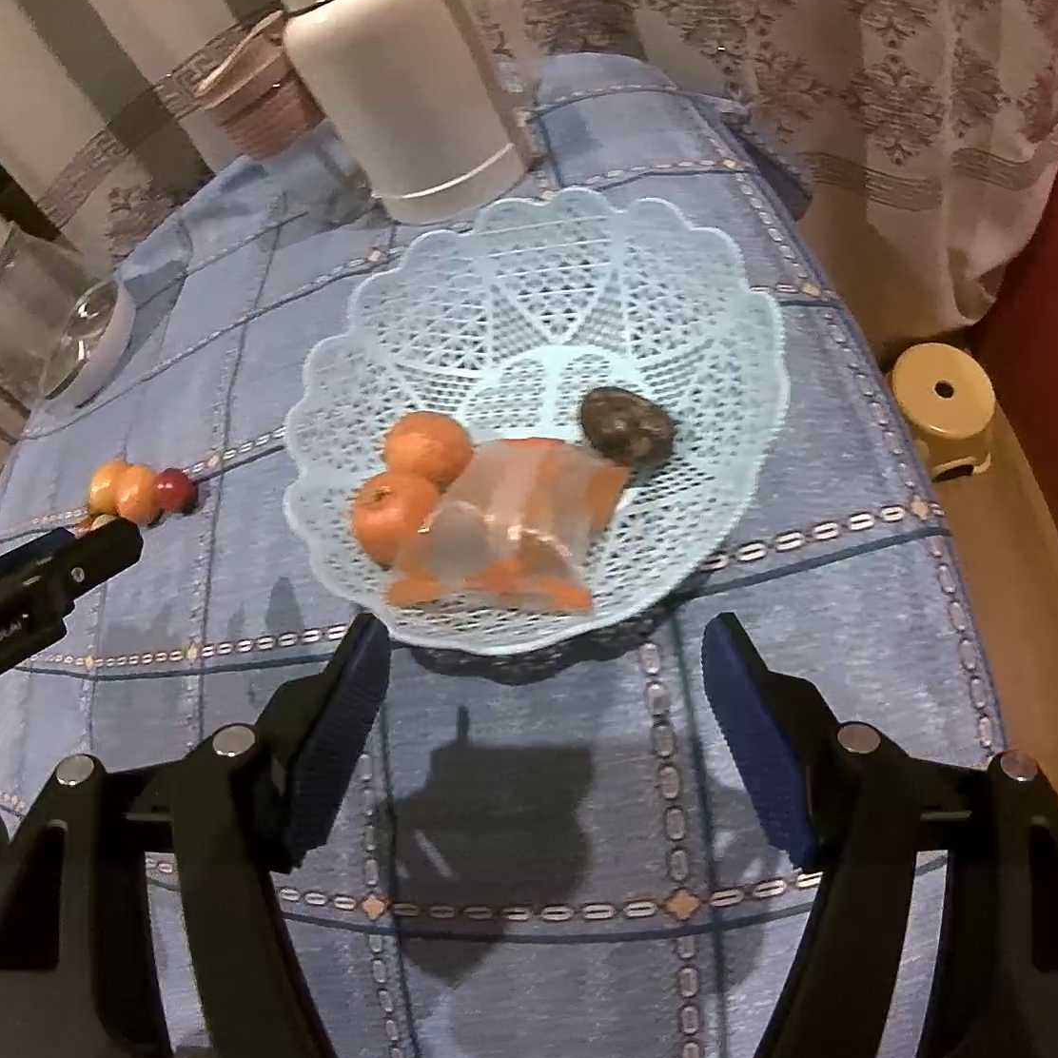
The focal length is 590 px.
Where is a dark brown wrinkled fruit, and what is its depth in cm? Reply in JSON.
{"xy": [629, 430], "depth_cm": 22.3}
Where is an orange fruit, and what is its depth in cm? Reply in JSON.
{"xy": [391, 507], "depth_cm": 22.0}
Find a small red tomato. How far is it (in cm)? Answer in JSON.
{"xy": [174, 490], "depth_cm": 32.2}
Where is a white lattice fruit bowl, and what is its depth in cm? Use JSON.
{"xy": [497, 323], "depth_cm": 29.9}
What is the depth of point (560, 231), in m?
0.275
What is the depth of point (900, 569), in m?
0.198
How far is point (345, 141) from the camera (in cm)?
34.2
